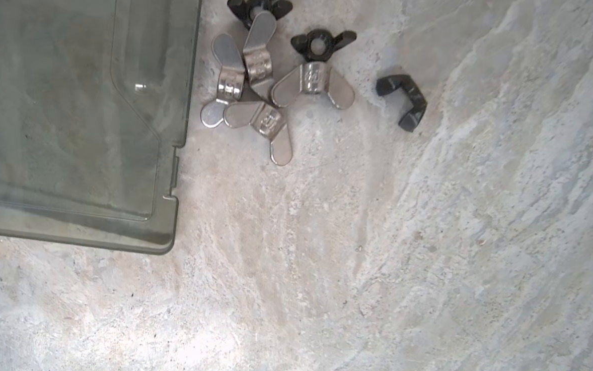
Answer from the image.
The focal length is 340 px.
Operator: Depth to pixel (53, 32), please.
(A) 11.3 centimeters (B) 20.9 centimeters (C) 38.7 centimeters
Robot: (B) 20.9 centimeters
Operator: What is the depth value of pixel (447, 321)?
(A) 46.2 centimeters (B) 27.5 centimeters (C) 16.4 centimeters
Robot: (B) 27.5 centimeters
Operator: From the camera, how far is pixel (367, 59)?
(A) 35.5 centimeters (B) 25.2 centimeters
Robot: (B) 25.2 centimeters
